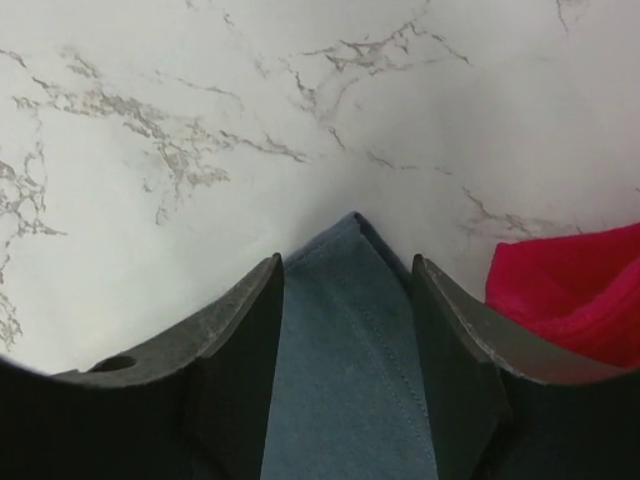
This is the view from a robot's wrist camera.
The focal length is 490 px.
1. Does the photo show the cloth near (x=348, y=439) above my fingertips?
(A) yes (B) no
B
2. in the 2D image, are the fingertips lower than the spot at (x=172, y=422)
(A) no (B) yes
A
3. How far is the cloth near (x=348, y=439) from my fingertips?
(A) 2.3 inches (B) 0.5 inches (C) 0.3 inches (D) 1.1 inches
A
